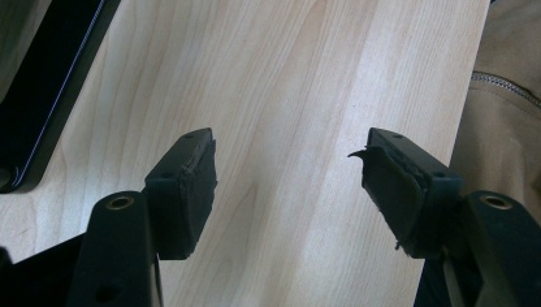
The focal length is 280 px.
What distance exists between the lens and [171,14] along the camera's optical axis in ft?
0.614

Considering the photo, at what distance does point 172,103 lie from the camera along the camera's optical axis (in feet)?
0.599

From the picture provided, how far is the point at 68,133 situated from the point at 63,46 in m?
0.052

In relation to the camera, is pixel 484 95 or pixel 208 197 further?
pixel 484 95

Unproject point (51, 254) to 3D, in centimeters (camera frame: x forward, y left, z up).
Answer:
(6.6, 5.1, -2.4)

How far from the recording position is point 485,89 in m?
0.206

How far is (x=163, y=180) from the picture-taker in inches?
2.89

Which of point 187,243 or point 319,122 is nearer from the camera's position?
point 187,243

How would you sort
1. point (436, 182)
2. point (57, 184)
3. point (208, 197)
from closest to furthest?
point (436, 182)
point (208, 197)
point (57, 184)

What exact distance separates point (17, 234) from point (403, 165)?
214mm

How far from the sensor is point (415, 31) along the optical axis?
8.02 inches

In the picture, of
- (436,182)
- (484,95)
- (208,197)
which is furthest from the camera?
(484,95)

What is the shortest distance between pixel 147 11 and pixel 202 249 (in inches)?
6.26

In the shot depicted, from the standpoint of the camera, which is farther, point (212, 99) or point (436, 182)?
point (212, 99)

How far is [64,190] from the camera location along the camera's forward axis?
0.172 m

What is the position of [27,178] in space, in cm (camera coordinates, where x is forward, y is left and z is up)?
(16.2, 14.0, -1.5)

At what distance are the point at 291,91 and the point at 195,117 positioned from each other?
6.6 centimetres

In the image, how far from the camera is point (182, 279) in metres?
0.173

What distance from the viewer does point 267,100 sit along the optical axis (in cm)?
18.9

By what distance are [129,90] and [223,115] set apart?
0.062m

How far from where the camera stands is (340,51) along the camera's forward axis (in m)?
0.197

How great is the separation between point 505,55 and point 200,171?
250 millimetres

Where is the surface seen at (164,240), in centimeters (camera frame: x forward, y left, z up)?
(7.9, 3.0, -2.4)
